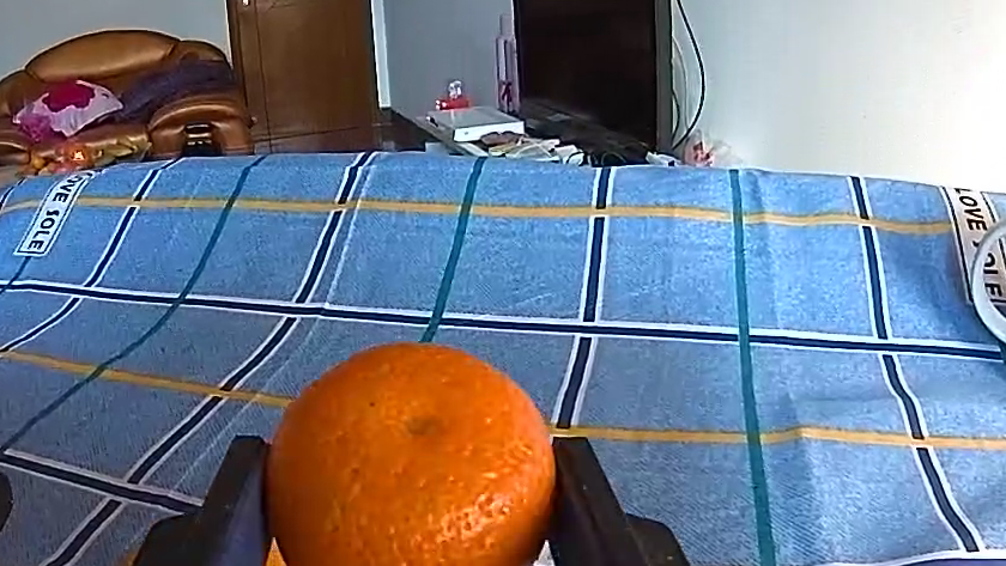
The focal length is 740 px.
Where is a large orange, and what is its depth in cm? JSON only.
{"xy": [412, 495], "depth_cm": 9.7}
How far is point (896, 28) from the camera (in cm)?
102.8
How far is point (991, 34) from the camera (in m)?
0.836
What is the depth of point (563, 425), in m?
0.292
